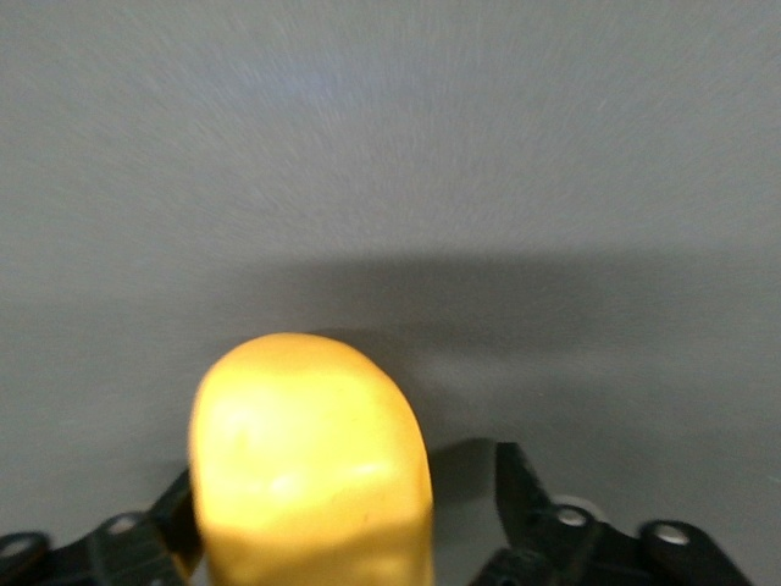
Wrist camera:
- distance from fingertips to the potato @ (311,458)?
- 0.065 m.
